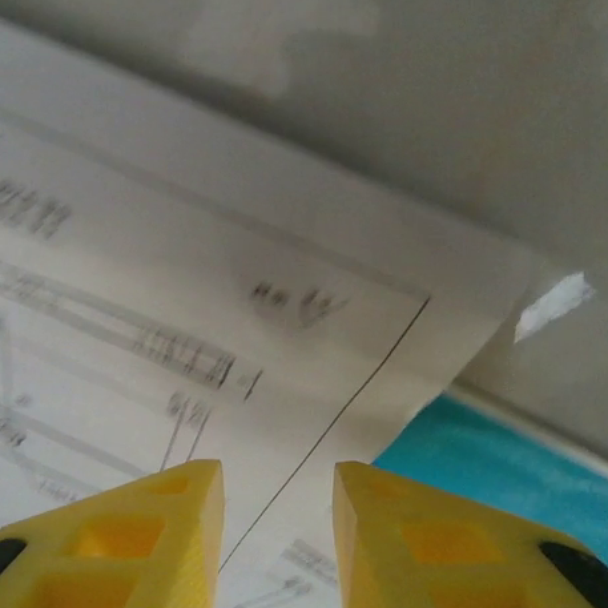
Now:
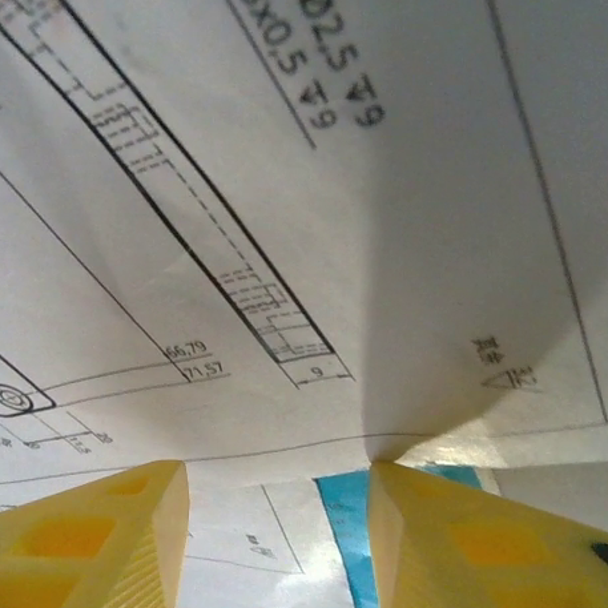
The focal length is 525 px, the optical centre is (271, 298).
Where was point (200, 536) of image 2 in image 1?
out of view
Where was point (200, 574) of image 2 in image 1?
out of view
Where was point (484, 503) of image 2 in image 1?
on the gripper
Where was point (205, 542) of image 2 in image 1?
out of view
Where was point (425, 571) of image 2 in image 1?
on the gripper
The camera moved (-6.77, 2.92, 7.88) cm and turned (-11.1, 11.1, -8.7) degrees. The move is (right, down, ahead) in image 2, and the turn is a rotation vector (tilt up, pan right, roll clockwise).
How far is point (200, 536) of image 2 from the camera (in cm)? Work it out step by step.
In image 1: out of view, so can't triangulate
Estimated depth ≈ 12.8 cm
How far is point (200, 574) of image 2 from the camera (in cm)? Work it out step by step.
In image 1: out of view, so can't triangulate
Estimated depth ≈ 14.5 cm
